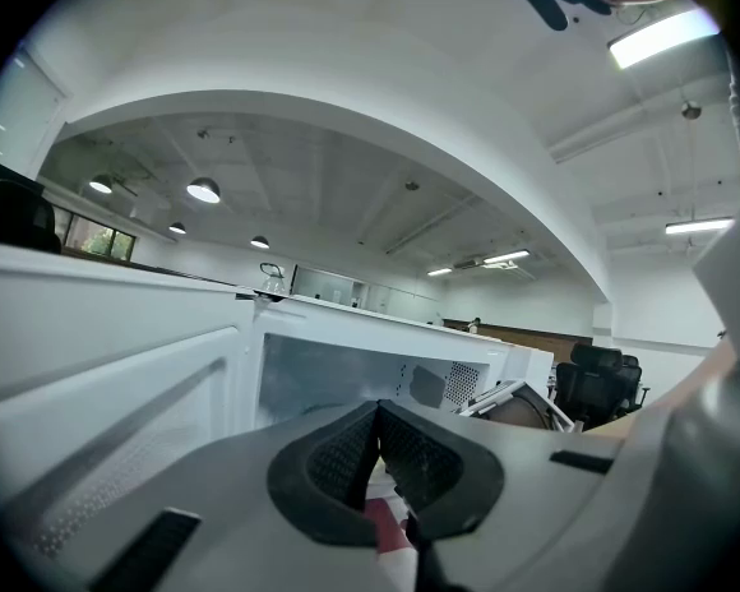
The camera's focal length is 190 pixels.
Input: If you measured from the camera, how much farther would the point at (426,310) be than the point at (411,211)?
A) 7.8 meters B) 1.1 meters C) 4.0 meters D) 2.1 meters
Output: D
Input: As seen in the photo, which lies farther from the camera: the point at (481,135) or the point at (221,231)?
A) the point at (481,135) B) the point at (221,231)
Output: B
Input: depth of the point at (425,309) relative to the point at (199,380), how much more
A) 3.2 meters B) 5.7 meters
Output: B
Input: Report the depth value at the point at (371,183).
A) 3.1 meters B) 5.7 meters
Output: A
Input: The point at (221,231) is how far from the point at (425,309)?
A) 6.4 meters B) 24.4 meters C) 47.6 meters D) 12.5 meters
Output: A
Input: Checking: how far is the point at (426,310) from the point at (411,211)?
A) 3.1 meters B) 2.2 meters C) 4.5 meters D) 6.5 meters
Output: A
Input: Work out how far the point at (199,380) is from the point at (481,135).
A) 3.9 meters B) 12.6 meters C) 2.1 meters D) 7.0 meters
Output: C
